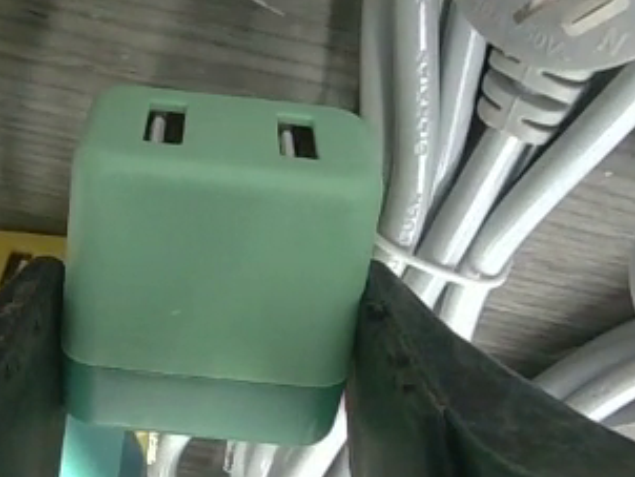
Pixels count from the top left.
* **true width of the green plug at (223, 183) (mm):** 39
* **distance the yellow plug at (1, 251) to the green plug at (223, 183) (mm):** 84
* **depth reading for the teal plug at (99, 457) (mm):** 158
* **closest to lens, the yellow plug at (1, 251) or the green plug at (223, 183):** green plug
